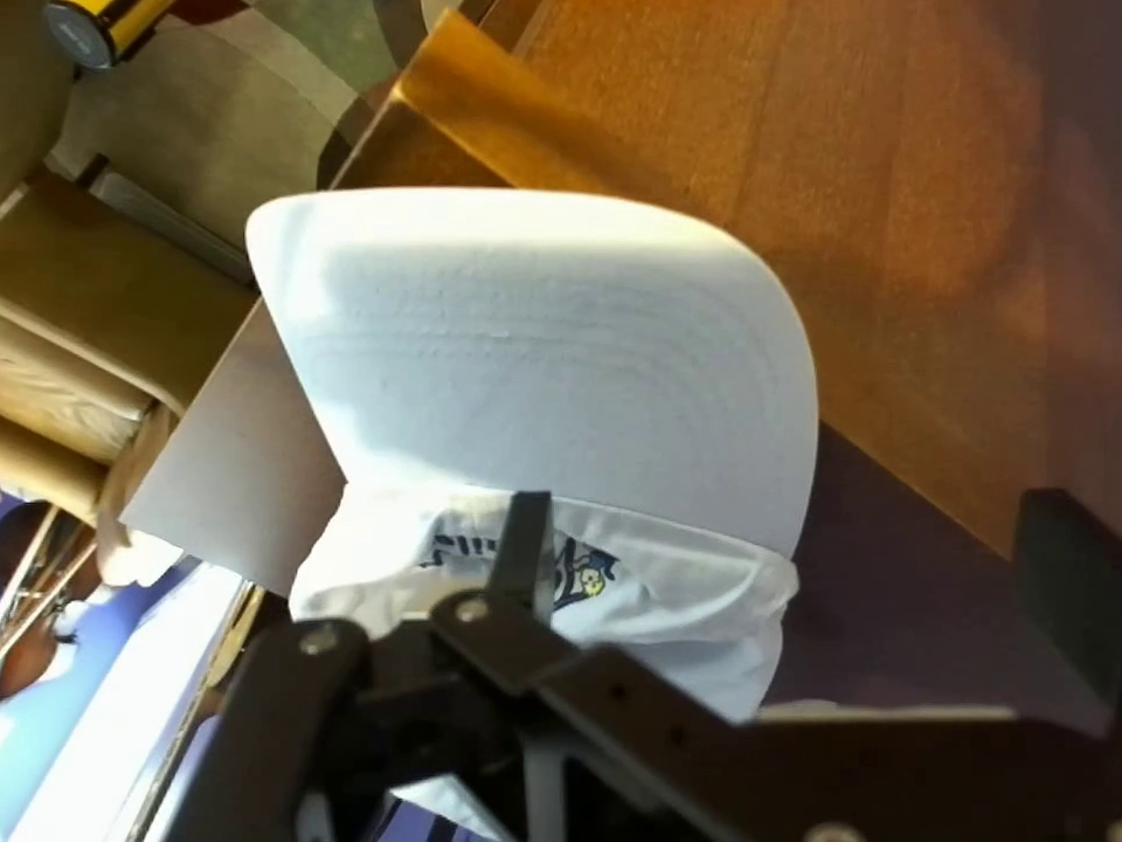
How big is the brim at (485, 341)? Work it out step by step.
Physical size ~ 13.5 cm
Endpoints: (268, 305), (816, 396)
Size in the image = sqrt((816 - 268)**2 + (396 - 305)**2) = 556 px
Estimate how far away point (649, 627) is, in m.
0.234
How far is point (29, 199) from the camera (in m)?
2.186
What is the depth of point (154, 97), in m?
2.096
